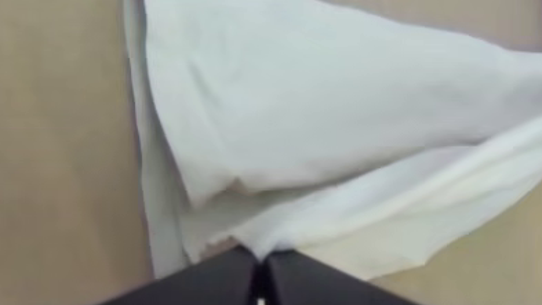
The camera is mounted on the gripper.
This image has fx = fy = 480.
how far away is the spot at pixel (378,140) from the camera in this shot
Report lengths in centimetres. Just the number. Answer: 30.2
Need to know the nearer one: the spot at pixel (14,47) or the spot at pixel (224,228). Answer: spot at pixel (14,47)
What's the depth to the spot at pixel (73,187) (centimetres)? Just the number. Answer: 19.8
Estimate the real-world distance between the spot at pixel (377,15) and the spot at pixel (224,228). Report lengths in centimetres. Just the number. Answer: 19.6
